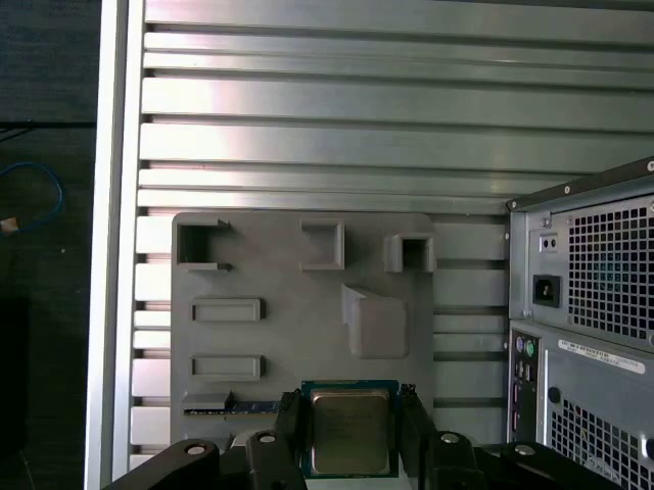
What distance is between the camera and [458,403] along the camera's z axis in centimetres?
34.6

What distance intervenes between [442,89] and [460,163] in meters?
0.07

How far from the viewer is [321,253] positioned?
0.34 m

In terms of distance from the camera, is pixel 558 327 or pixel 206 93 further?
pixel 206 93

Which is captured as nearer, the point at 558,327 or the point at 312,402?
the point at 312,402

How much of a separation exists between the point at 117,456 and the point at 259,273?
0.19 m

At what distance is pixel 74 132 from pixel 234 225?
112.6cm

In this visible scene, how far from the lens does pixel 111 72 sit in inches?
13.47

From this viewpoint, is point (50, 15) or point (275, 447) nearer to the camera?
point (275, 447)

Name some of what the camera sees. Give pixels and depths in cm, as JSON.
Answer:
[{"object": "cpu", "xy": [349, 430], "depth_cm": 14.4}]

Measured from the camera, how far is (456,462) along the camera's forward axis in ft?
0.31

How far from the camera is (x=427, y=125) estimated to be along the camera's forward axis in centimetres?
35.2

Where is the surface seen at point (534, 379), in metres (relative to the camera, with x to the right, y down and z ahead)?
(0.155, 0.097, 0.300)

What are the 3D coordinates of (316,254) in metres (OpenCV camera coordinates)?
(-0.009, 0.004, 0.338)

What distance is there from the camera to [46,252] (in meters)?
1.16

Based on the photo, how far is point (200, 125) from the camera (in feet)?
1.13

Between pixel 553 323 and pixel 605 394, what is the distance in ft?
0.27

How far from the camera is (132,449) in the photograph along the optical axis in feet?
1.10
